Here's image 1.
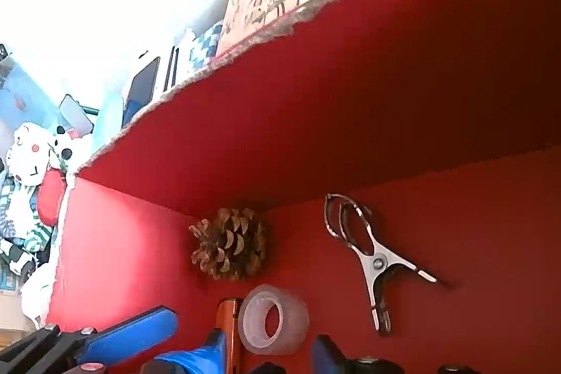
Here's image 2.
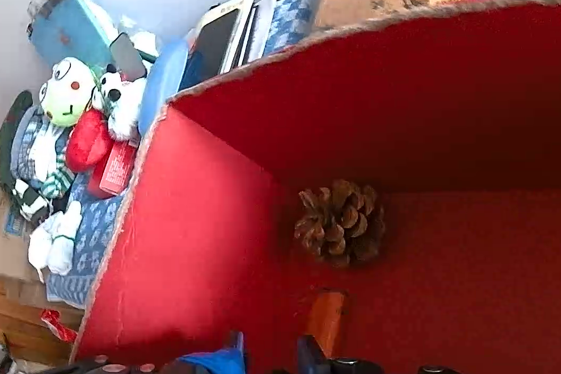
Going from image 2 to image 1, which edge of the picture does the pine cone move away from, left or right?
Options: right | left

right

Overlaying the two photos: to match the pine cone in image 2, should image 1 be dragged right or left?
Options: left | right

right

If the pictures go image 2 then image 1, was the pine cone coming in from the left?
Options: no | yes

no

